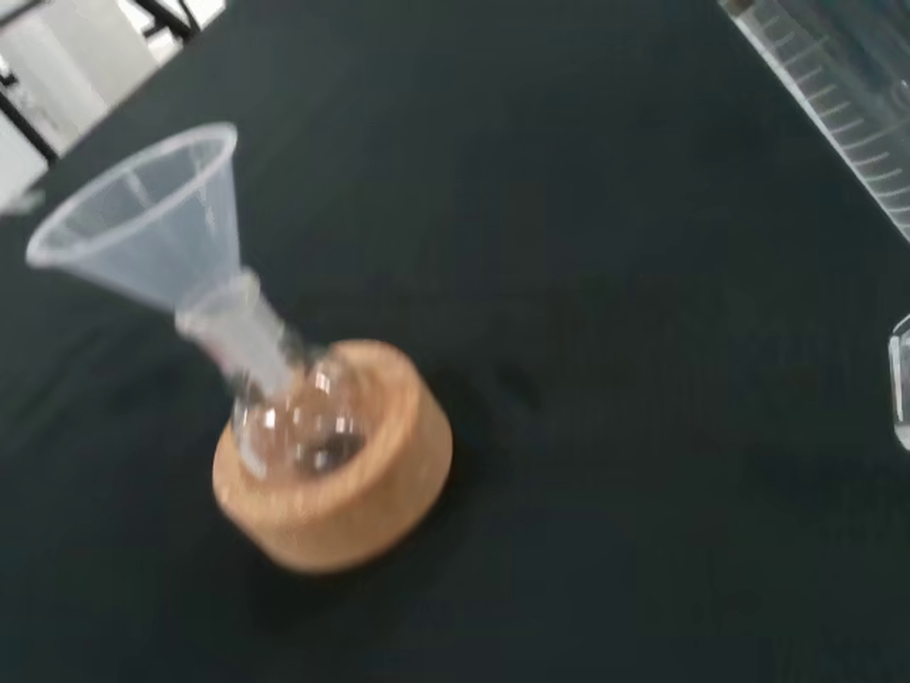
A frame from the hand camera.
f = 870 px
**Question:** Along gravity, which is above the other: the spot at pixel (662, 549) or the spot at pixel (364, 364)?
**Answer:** The spot at pixel (364, 364)

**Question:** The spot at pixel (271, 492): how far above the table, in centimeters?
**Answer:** 3.1 centimetres

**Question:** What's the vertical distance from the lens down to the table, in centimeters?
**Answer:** 22.0 centimetres

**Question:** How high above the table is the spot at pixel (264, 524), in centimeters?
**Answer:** 2.8 centimetres

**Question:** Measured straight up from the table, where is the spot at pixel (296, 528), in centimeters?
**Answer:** 2.6 centimetres

